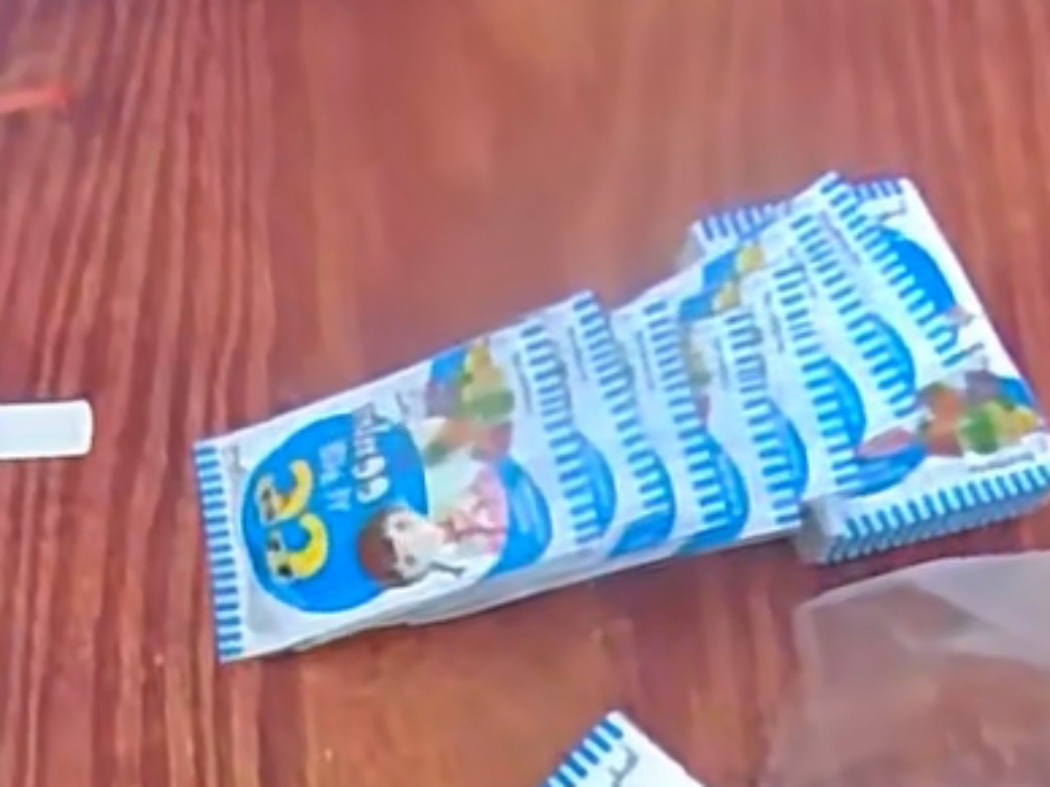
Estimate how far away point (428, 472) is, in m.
0.40
